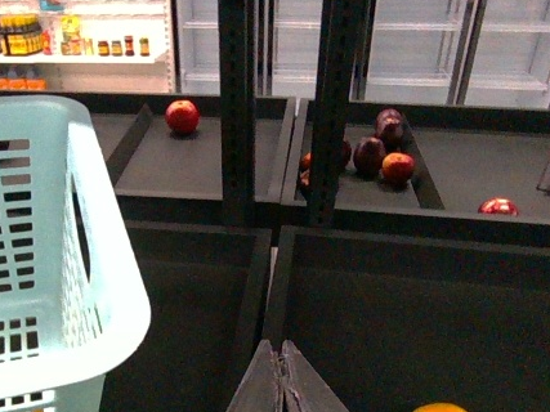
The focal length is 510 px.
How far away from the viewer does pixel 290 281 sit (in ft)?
2.63

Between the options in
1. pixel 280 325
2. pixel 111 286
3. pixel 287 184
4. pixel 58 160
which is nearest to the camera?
pixel 111 286

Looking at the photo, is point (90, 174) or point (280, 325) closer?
point (90, 174)

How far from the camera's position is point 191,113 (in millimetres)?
1465

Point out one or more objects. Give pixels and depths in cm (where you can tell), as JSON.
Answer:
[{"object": "basket", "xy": [115, 291], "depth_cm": 23.0}, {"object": "dark produce bin", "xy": [415, 312]}]

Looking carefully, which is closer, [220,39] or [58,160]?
[58,160]

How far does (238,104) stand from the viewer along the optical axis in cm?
83.3

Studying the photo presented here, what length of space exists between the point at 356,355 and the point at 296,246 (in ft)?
0.74

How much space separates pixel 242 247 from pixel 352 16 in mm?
395

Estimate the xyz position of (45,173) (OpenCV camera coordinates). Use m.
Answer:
(-0.186, -0.027, 0.401)

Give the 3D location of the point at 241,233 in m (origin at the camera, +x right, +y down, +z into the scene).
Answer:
(-0.058, 0.048, 0.870)

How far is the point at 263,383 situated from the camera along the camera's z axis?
85 millimetres

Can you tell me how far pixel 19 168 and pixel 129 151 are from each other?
0.95m

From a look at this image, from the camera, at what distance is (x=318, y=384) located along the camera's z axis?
3.24 inches

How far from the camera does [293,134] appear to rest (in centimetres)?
138.0

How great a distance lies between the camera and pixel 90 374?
0.19 meters

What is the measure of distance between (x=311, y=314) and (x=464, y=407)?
0.24 metres

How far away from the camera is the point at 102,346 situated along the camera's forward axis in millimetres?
200
